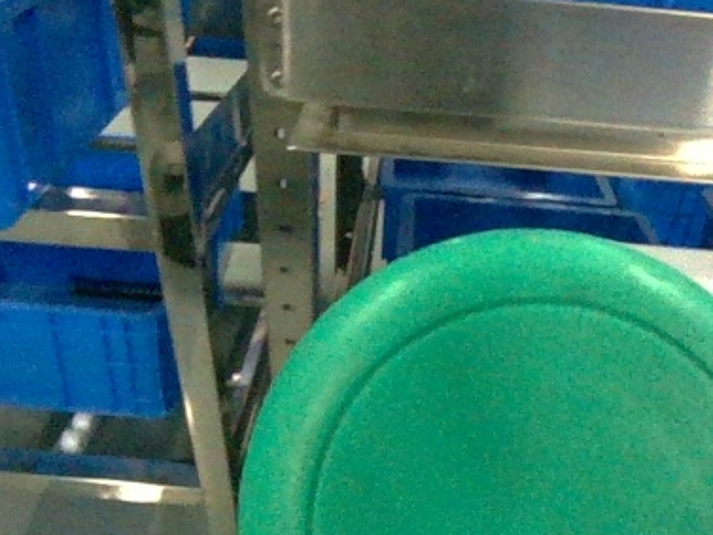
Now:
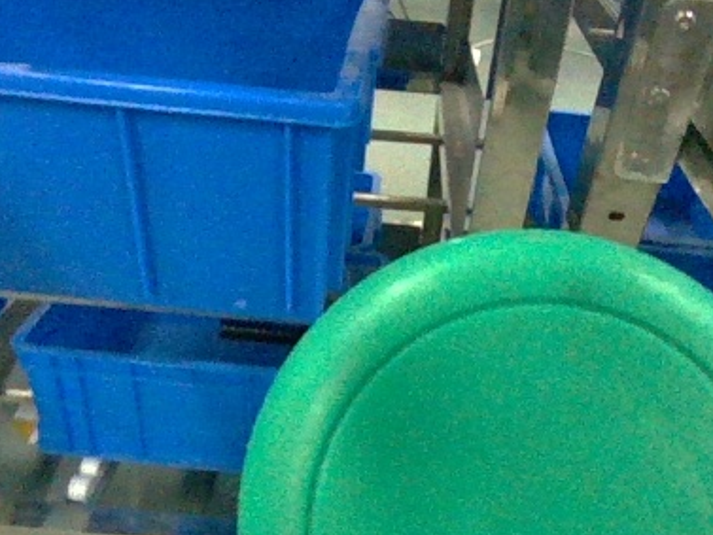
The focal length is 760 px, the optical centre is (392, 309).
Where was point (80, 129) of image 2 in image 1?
out of view
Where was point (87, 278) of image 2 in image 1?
out of view
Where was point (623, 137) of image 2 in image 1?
[265, 53]
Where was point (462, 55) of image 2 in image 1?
hidden
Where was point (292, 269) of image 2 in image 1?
out of view
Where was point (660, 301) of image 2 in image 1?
on the gripper
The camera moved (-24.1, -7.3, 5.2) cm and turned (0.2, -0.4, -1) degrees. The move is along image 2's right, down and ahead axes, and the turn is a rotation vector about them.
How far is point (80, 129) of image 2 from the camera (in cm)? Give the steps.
Match in image 1: out of view, so can't triangulate
Estimated depth ≈ 44.9 cm
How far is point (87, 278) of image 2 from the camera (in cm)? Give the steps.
Match in image 1: out of view, so can't triangulate
Estimated depth ≈ 51.6 cm
